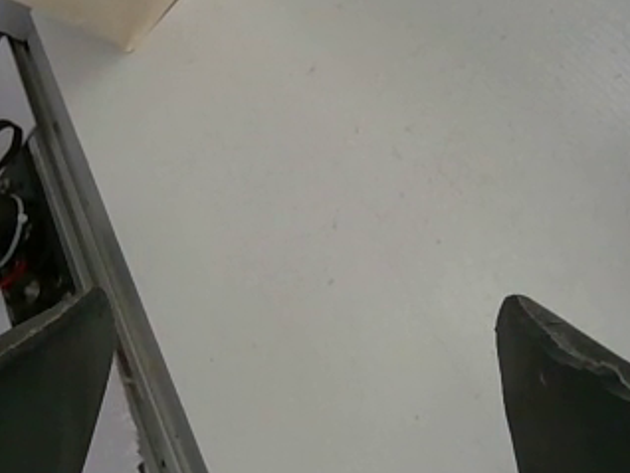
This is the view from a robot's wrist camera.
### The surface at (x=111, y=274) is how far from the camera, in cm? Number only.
59.5

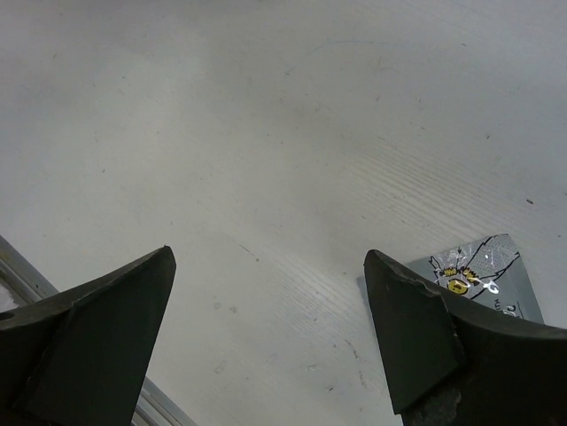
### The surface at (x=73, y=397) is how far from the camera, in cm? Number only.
7.9

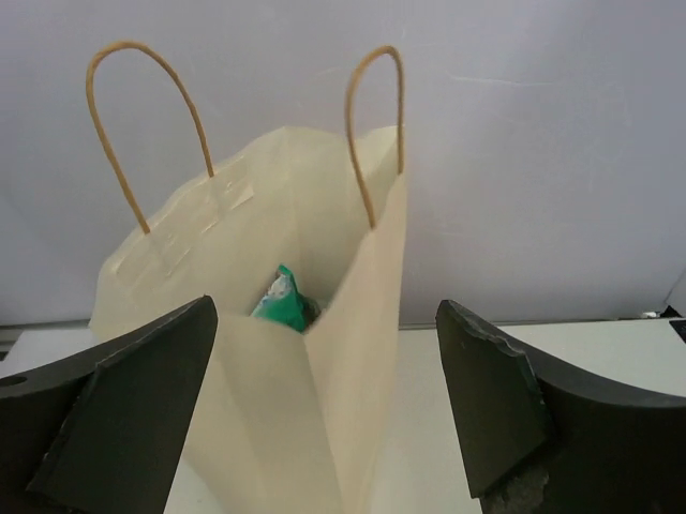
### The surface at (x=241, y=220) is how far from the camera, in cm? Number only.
37.8

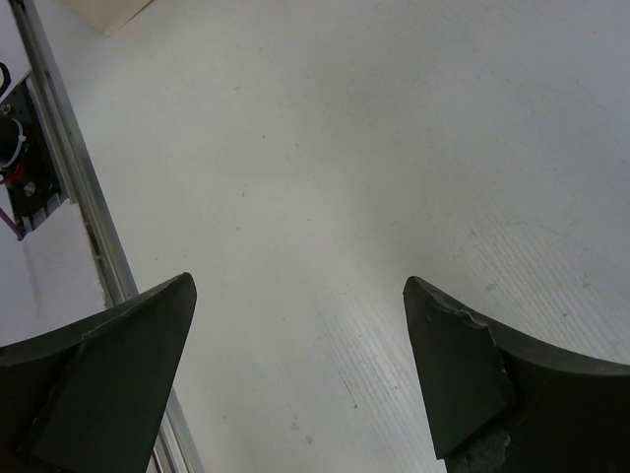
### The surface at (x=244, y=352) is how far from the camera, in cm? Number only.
33.7

